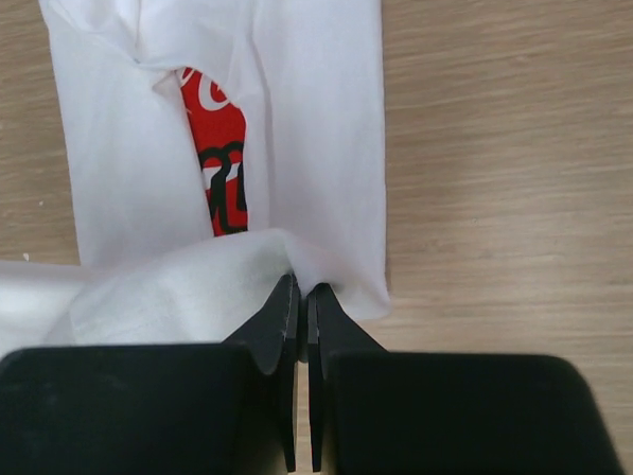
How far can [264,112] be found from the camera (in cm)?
29.2

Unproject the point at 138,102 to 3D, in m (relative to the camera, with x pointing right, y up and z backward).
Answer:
(-0.134, 0.102, -0.310)

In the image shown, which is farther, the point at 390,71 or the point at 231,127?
the point at 231,127

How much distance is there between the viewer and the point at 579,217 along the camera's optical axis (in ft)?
0.872

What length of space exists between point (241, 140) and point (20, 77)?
0.196 meters

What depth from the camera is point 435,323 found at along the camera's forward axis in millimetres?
294

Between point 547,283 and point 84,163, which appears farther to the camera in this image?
point 84,163

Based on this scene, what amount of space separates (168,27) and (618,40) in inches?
11.46

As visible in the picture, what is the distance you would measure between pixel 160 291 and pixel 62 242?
228 mm

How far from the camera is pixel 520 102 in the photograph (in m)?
0.262

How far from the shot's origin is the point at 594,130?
0.257m

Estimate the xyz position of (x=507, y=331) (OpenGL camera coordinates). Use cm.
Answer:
(13.1, -6.5, -28.5)

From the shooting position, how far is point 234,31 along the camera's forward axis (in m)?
0.285

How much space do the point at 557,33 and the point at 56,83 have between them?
0.358 m

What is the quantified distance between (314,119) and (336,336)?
0.728ft

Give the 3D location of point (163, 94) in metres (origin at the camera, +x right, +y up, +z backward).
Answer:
(-0.114, 0.106, -0.306)

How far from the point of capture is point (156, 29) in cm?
29.5

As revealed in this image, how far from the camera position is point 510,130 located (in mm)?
266

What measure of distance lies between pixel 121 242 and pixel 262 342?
28.4 cm

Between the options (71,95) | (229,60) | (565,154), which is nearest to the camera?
(565,154)

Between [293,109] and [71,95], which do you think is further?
[71,95]

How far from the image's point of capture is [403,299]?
0.971ft

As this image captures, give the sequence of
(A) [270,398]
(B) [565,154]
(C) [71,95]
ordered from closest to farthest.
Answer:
1. (A) [270,398]
2. (B) [565,154]
3. (C) [71,95]
